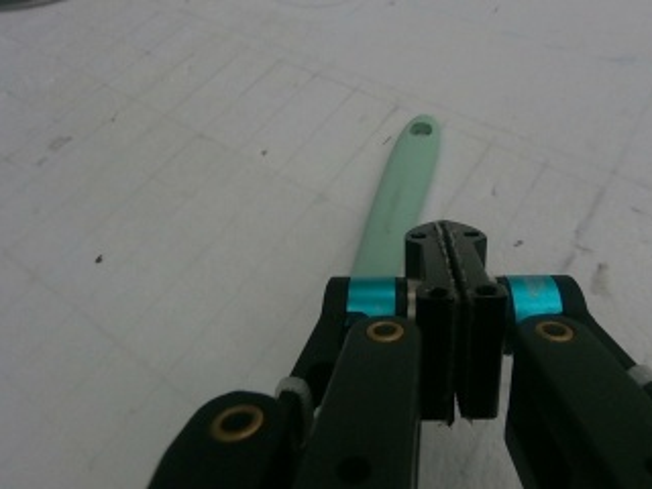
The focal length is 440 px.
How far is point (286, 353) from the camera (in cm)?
12.2
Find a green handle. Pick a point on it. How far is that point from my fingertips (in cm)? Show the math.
Where the fingertips would meet: at (430, 269), depth ~ 11.2 cm
Green handle: at (396, 192), depth ~ 14.5 cm
Ahead = object depth - fingertip depth = 14.5 - 11.2 = 3.3 cm
Right of the fingertips ~ -0.8 cm
Down from the fingertips ~ -2.3 cm
Straight-line distance = sqrt(ahead**2 + right**2 + down**2) = sqrt(3.3**2 + (-0.8)**2 + (-2.3)**2) = 4.1 cm
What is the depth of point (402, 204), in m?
0.143
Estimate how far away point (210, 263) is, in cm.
13.8
